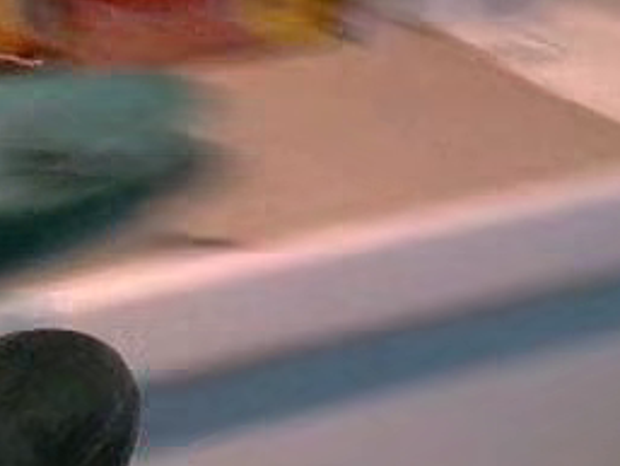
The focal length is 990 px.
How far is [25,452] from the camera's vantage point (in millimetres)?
77

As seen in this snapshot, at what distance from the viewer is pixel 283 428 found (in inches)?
13.98

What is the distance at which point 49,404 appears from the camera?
0.278 ft

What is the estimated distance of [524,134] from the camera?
1.517 feet

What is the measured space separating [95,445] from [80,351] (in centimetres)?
1.0

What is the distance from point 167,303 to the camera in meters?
0.320

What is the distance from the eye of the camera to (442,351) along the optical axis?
1.168 ft

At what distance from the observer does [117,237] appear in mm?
362

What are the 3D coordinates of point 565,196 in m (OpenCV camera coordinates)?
(0.094, -0.013, 0.356)

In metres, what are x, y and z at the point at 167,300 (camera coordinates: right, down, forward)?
(-0.046, 0.022, 0.320)

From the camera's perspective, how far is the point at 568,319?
0.368 metres

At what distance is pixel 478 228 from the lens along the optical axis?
0.346 m

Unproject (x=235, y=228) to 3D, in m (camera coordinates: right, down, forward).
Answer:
(-0.028, -0.001, 0.372)

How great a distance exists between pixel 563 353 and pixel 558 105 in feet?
0.566

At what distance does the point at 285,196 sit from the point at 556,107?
177mm
